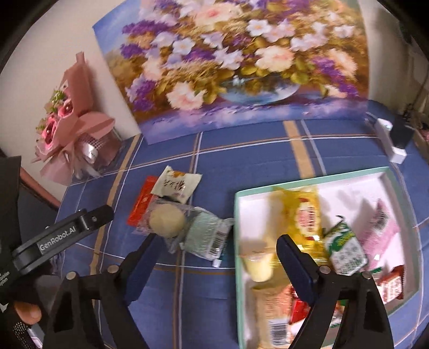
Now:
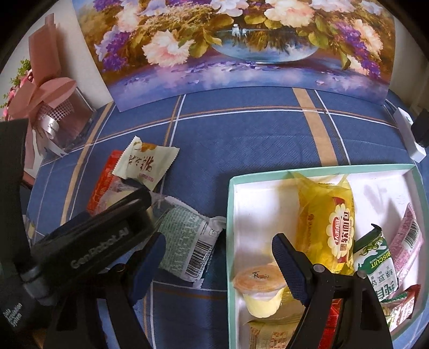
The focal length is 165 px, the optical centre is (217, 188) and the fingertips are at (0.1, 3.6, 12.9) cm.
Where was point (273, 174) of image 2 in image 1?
[264, 188]
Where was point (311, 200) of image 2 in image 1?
[290, 204]
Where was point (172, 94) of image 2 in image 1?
[191, 131]
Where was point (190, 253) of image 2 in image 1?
[212, 239]
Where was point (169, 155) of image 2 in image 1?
[195, 179]
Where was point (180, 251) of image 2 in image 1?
[205, 239]
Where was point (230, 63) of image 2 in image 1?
[234, 107]
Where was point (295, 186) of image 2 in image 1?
[279, 195]
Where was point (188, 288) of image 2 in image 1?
[209, 268]
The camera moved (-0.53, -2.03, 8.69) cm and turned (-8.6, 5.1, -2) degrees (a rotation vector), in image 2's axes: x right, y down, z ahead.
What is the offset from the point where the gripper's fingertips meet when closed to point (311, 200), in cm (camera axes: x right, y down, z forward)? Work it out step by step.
In image 1: (290, 204)
Lens distortion: too large to triangulate
Depth ≈ 11.5 cm
Right of the camera ≈ 7.4 cm
Down from the camera ≈ 1.0 cm
From the fingertips = (right, down, depth) - fingertips = (7.4, 1.0, 11.5) - (0.1, 3.6, 12.9) = (7.3, -2.6, -1.4) cm
Is that point where the fingertips would close? no
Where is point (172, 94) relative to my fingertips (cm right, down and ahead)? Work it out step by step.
In image 1: (191, 131)
Lens distortion: too large to triangulate
Depth ≈ 26.0 cm
Right of the camera ≈ -8.3 cm
Down from the camera ≈ -17.5 cm
From the fingertips = (right, down, depth) - fingertips = (-8.3, -17.5, 26.0) - (0.1, 3.6, 12.9) = (-8.4, -21.1, 13.1) cm
Is that point where the fingertips would close? no
